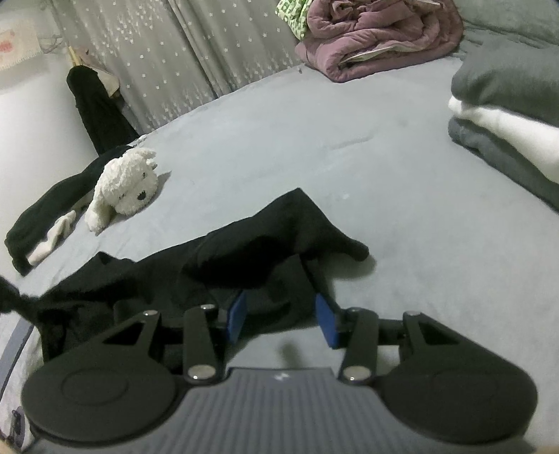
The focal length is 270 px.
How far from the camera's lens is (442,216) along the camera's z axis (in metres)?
0.211

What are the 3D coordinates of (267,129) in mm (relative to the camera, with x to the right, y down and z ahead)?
(-26, -211, 547)

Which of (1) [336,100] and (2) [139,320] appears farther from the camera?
(1) [336,100]

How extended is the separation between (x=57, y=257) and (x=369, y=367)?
0.836m

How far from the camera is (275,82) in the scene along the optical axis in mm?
1023

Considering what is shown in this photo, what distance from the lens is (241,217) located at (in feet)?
1.077

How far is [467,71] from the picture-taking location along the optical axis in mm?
196

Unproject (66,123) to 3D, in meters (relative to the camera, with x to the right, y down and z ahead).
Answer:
(-1.932, -0.949, 1.675)

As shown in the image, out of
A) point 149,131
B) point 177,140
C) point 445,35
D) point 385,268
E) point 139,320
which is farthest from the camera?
point 149,131

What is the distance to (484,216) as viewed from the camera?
189 mm

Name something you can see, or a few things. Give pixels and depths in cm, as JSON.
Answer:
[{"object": "grey bed", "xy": [402, 181], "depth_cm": 26.4}, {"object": "black garment", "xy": [249, 259], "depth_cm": 18.5}]

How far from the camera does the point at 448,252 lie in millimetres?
183

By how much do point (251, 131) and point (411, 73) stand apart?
446 mm

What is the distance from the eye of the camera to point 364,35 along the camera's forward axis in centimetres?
57.8

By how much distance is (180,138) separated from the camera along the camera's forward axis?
855 mm

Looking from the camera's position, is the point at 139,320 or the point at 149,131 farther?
the point at 149,131

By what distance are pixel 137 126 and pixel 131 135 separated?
11.4 cm

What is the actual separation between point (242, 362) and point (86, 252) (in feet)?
1.638
